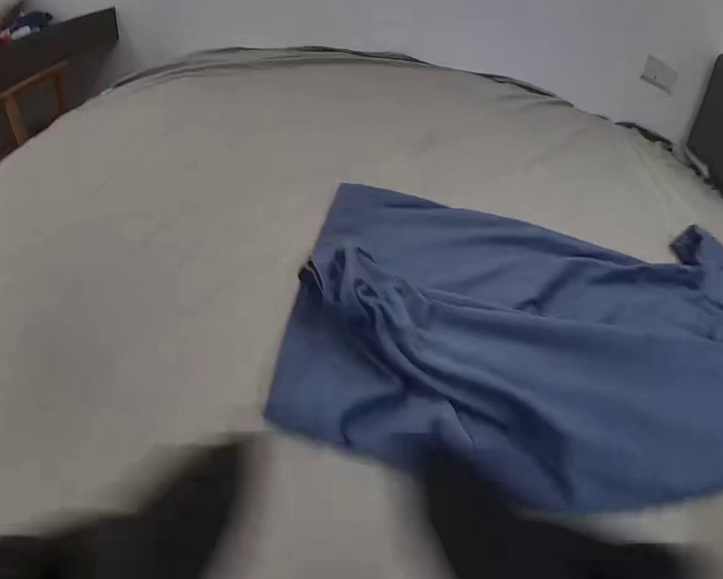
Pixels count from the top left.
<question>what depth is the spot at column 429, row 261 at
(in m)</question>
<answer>Measured from the camera, the spot at column 429, row 261 is 0.287 metres away.</answer>
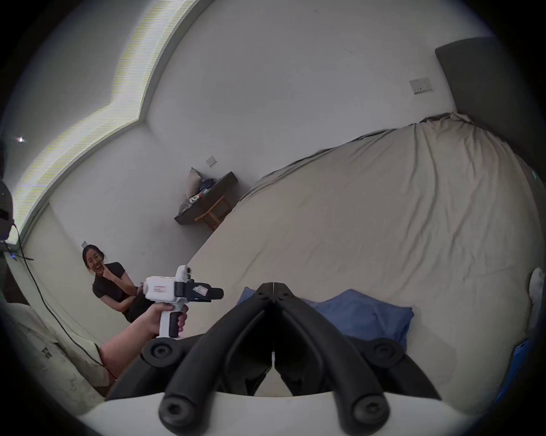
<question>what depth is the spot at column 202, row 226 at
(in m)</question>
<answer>Measured from the camera, the spot at column 202, row 226 is 2.394 metres away.</answer>
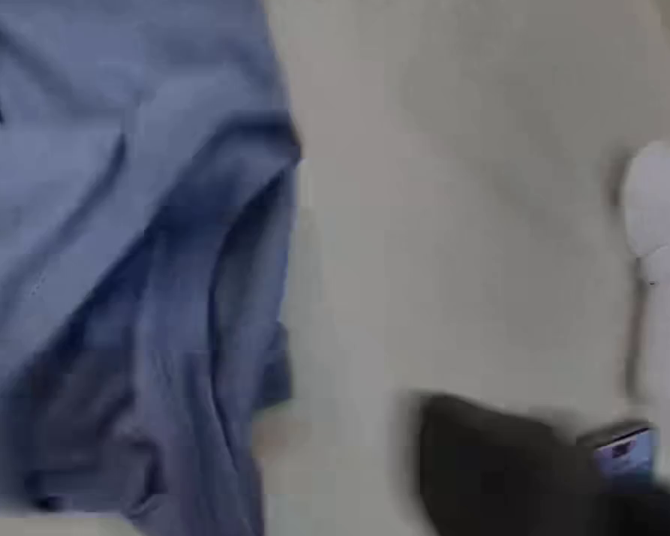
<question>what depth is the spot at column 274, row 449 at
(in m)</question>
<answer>Measured from the camera, the spot at column 274, row 449 is 0.150 metres away.</answer>
